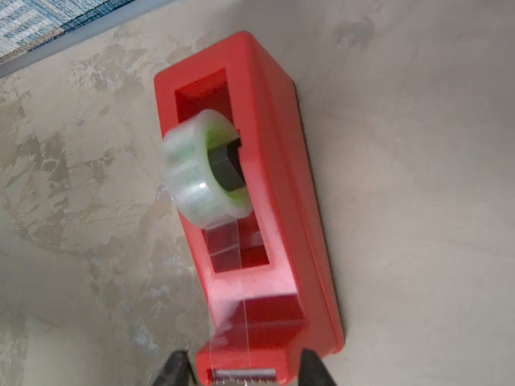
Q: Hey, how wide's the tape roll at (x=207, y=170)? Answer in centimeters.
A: 3.0 centimeters
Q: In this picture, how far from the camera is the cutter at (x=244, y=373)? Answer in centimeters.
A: 13.9 centimeters
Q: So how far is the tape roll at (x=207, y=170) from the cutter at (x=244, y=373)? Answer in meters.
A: 0.081 meters
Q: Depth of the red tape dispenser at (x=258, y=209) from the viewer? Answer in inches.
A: 5.9 inches
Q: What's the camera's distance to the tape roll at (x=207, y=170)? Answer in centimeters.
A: 14.3 centimeters
